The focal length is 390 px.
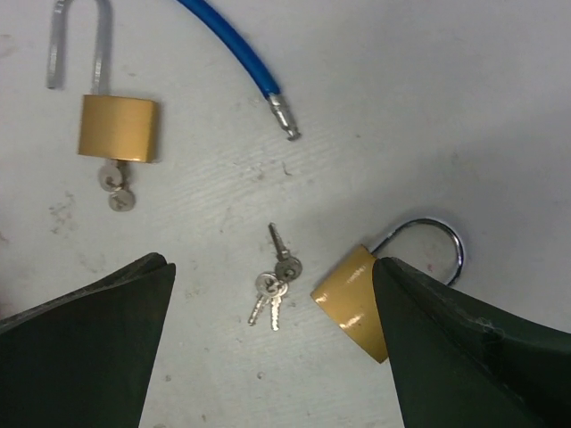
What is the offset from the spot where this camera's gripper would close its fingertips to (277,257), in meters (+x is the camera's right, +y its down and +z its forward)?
(0.000, 0.013, 0.132)

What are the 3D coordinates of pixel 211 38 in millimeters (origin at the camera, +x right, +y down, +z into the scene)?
(-53, -125, 274)

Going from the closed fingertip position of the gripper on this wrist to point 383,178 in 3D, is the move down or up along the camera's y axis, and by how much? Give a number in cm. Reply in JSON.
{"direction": "up", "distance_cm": 4.2}

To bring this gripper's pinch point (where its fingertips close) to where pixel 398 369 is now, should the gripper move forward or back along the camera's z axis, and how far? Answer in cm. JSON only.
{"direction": "back", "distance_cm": 2.8}

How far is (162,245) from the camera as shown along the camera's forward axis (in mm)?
298

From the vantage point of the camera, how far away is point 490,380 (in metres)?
0.069

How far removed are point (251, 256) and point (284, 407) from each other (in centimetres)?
12.0

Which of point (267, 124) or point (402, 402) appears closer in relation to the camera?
point (402, 402)

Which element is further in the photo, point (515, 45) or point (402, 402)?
point (515, 45)

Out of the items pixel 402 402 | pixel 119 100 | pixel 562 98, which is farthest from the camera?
pixel 119 100

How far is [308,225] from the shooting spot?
276 millimetres

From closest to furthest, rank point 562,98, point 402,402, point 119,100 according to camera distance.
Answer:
point 402,402 < point 562,98 < point 119,100

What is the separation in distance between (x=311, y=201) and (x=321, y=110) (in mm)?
63

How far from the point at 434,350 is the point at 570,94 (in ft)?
0.741

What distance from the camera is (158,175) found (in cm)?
29.3

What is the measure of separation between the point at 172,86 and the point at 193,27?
0.146 ft

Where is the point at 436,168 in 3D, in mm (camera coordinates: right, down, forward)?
(99, -30, 256)

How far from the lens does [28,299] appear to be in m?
0.328

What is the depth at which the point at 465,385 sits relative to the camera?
7.8 cm

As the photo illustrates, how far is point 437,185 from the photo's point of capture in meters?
0.257

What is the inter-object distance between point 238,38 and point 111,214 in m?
0.166

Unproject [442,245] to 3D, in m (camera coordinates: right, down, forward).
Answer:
(0.105, 0.021, 0.260)

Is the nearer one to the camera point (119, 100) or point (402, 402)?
point (402, 402)

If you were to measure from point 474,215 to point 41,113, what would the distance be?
0.334 meters

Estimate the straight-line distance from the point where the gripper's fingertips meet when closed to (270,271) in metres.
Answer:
0.138

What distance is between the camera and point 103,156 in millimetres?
279

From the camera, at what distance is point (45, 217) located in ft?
1.032
